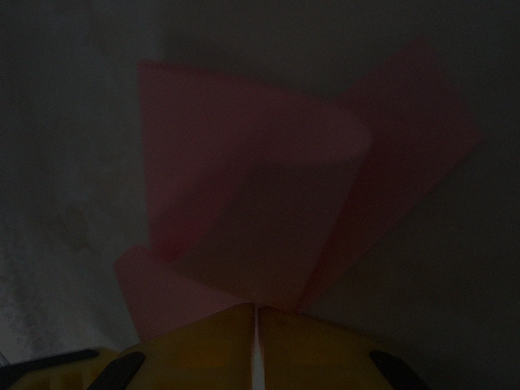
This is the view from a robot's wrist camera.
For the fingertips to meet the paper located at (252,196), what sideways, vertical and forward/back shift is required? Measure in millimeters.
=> left 2 mm; up 38 mm; forward 5 mm
